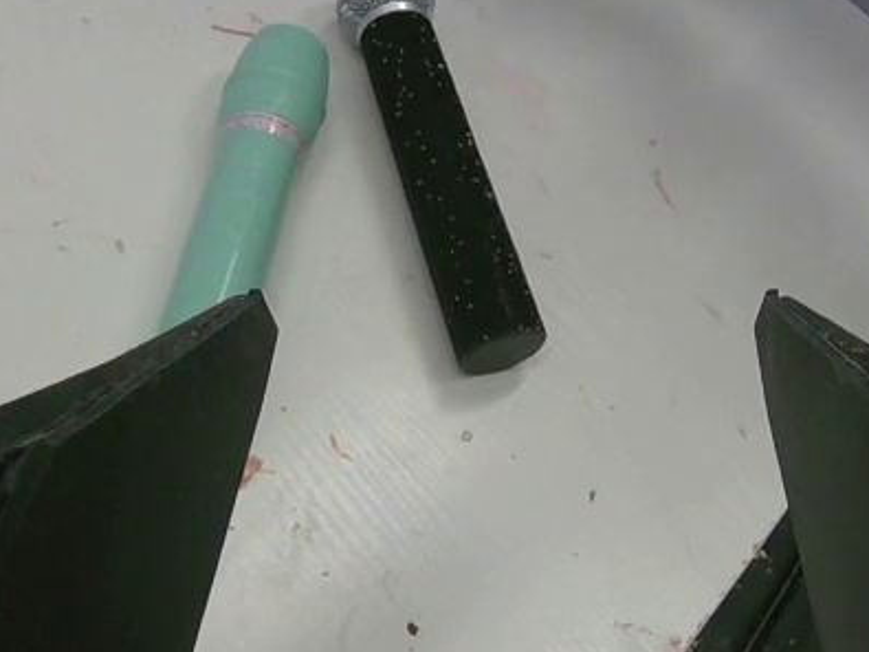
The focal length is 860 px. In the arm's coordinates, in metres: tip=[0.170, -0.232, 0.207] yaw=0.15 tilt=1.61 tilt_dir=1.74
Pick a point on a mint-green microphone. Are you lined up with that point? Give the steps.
Mint-green microphone: at (251, 190)
Spot straight below the gripper: (317, 639)
Error right in the image ≈ -0.060 m
Error up in the image ≈ 0.151 m
Image right, in the arm's axes = (cos(yaw), sin(yaw)) = (cos(0.15), sin(0.15)) = (0.989, 0.149)
Image up, in the arm's axes = (-sin(yaw), cos(yaw)) = (-0.149, 0.989)
Move = error right × image right + error up × image up = -0.060 × (0.989, 0.149) + 0.151 × (-0.149, 0.989) = (-0.082, 0.140) m
Goal = tip + move = (0.170, -0.232) + (-0.082, 0.140) = (0.088, -0.092) m
Distance to move = √((-0.082)² + 0.140²) = 0.162 m
Lined up (within 0.02 m)? 0.162 ≥ 0.02, so no
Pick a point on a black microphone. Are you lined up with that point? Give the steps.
Black microphone: at (438, 190)
Spot straight below the gripper: (317, 639)
Error right in the image ≈ 0.015 m
Error up in the image ≈ 0.178 m
Image right, in the arm's axes = (cos(yaw), sin(yaw)) = (cos(0.15), sin(0.15)) = (0.989, 0.149)
Image up, in the arm's axes = (-sin(yaw), cos(yaw)) = (-0.149, 0.989)
Move = error right × image right + error up × image up = 0.015 × (0.989, 0.149) + 0.178 × (-0.149, 0.989) = (-0.012, 0.178) m
Goal = tip + move = (0.170, -0.232) + (-0.012, 0.178) = (0.158, -0.054) m
Distance to move = √((-0.012)² + 0.178²) = 0.178 m
Lined up (within 0.02 m)? 0.178 ≥ 0.02, so no
